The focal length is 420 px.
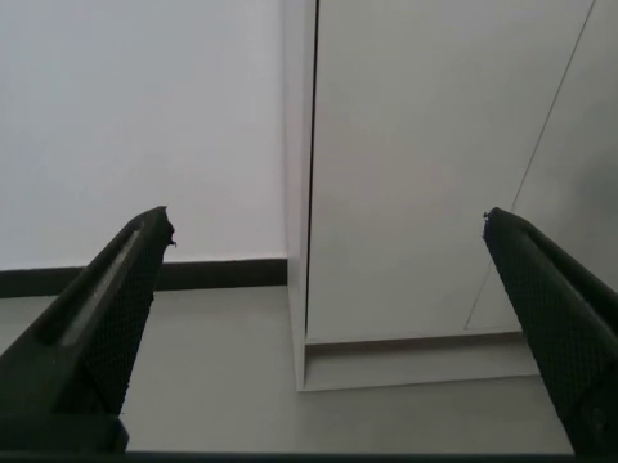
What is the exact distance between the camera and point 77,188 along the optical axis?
25.66 inches

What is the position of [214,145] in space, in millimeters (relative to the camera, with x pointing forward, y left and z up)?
(643, 148, 133)

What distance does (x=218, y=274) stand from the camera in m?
0.769

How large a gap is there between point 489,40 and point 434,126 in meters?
0.083

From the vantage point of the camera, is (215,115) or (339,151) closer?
(339,151)

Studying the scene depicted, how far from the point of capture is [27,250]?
0.702 meters

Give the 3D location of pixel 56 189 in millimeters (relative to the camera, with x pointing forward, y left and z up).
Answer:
(648, 404, 67)

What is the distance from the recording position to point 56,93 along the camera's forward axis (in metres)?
0.571

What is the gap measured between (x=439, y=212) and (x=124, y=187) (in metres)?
0.486

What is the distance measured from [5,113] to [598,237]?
2.625 ft

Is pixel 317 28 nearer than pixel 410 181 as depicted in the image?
Yes

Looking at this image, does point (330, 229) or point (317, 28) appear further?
point (330, 229)

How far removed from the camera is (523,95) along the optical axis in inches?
15.46

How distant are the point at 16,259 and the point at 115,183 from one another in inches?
9.68

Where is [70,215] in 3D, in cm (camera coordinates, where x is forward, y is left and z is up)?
(67.7, 39.7, 2.7)

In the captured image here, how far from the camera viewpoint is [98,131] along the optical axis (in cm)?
60.9

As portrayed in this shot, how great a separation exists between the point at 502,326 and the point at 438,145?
33.1cm

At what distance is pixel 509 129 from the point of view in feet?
1.349

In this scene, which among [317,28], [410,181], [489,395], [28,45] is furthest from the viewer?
[489,395]

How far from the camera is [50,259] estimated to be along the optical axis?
2.352 feet

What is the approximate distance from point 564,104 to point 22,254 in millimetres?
817

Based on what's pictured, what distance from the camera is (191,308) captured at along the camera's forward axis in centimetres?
75.0

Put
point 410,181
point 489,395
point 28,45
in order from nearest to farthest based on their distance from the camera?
point 410,181 → point 28,45 → point 489,395
